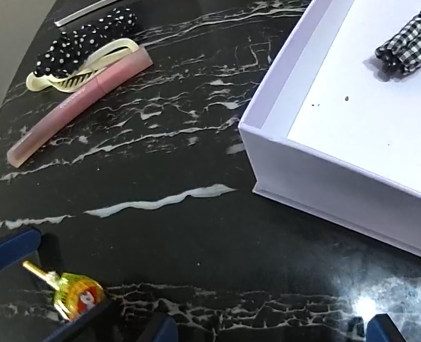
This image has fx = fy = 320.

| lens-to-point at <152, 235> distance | 0.165 m |
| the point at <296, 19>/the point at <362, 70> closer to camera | the point at <362, 70> |
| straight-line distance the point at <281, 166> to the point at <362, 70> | 0.101 m |
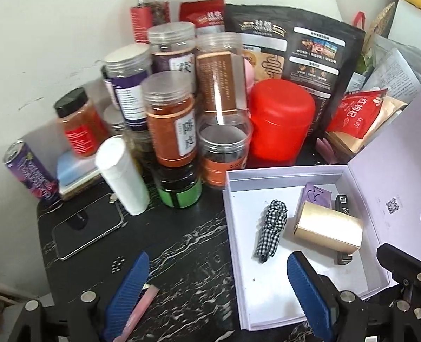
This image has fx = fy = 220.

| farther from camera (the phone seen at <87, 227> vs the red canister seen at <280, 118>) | the phone |
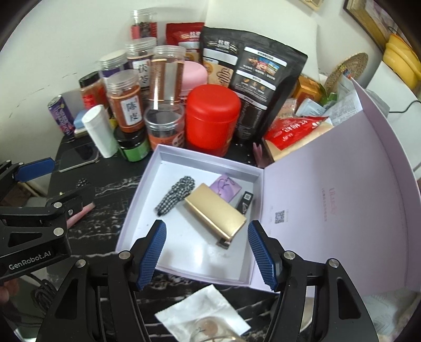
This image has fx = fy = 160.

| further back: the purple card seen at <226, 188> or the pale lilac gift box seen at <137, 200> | the purple card |
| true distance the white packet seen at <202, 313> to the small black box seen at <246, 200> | 0.237 m |
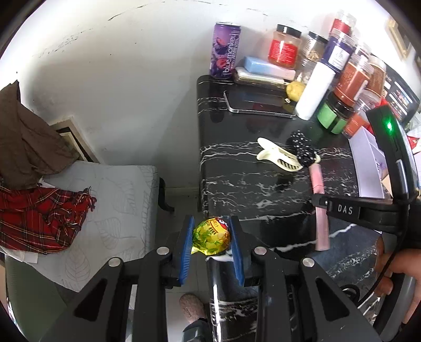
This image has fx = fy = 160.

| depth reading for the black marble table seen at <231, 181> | 0.200 m |
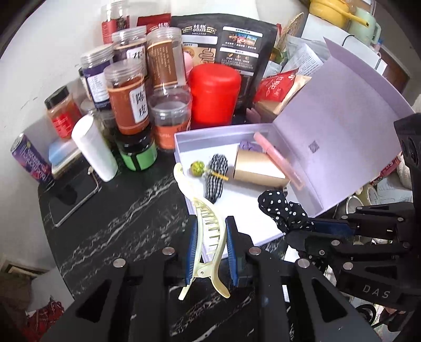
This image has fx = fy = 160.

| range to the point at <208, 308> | 0.192 m |
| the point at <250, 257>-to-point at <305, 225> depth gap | 0.051 m |
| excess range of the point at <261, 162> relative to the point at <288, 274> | 0.206 m |
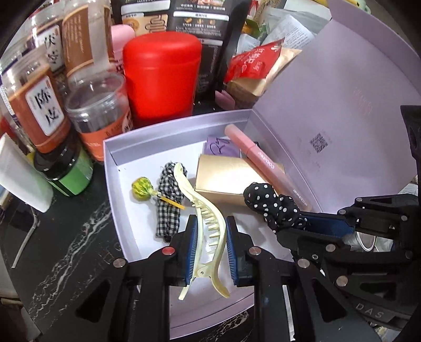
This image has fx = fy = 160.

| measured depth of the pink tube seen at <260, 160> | 0.162 m |
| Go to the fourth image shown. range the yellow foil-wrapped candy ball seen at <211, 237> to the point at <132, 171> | 0.496 m |
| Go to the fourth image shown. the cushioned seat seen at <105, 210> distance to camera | 0.432 m |
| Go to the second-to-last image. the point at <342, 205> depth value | 0.281 m |
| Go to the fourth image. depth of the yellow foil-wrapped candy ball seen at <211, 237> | 0.103 m |
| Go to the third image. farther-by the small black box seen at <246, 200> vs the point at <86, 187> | 0.195 m |
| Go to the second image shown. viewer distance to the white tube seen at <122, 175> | 0.261 m |
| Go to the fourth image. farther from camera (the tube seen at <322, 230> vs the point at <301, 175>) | the point at <301, 175> |
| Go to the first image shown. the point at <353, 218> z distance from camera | 0.125 m |
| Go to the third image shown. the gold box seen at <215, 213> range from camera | 0.257 m |
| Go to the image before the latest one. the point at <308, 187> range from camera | 0.268 m |
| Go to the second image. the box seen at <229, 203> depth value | 0.304 m |
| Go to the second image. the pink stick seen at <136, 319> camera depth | 0.230 m |
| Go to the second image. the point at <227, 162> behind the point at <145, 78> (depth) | 0.072 m |
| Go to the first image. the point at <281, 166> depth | 0.117 m |
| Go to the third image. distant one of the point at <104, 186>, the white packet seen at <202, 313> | the point at <104, 186> |
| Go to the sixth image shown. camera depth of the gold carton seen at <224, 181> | 0.164 m |
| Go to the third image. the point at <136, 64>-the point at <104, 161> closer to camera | the point at <136, 64> |
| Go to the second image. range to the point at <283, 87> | 0.296 m |
